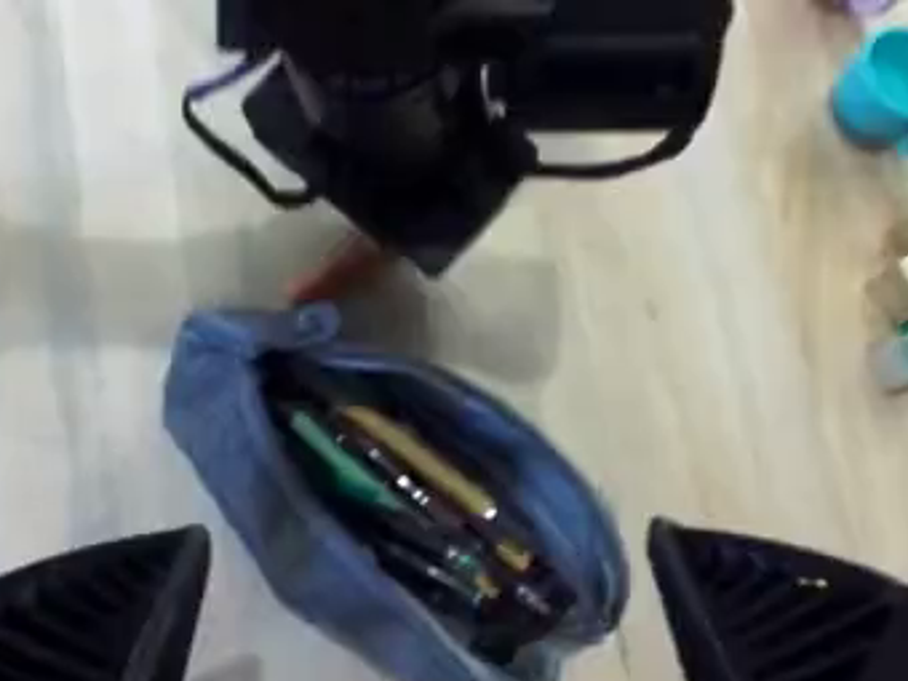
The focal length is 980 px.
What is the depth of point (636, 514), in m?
0.492
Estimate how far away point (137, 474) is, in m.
0.457
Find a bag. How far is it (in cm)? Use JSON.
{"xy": [327, 578], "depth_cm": 38.9}
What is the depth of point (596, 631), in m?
0.430
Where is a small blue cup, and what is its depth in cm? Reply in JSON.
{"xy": [895, 89], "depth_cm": 55.7}
